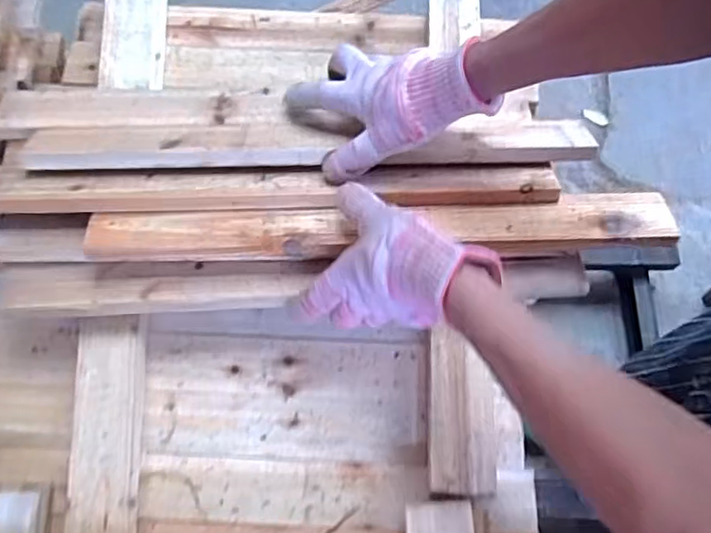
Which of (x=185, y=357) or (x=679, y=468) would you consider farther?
(x=185, y=357)

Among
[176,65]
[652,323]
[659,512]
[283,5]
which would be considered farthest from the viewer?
[283,5]

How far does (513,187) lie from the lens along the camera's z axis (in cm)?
55.5

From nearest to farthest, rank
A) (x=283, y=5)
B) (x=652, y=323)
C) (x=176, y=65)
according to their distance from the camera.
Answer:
(x=176, y=65) < (x=652, y=323) < (x=283, y=5)

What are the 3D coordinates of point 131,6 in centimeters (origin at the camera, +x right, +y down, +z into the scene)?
(-23.0, -26.7, 65.5)

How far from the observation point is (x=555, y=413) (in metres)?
0.373

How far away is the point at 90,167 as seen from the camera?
549mm

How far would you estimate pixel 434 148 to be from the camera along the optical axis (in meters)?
0.558

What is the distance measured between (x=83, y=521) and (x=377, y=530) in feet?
0.764

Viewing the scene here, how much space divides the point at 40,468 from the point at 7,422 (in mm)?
51

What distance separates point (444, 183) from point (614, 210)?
0.145 metres

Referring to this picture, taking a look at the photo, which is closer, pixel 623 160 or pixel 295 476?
pixel 295 476

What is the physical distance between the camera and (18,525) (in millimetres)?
493

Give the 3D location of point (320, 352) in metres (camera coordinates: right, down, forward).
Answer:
(-0.032, 0.077, 0.578)

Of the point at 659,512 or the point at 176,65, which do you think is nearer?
the point at 659,512

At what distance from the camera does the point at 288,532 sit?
52.8cm

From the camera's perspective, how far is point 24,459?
0.536 m

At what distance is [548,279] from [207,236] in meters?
0.287

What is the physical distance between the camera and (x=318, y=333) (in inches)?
22.95

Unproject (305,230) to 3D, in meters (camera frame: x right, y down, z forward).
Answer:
(-0.042, -0.030, 0.536)

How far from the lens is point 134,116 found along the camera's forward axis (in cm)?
58.5

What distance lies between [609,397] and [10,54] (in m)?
0.623

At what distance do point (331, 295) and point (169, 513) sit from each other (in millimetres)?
227
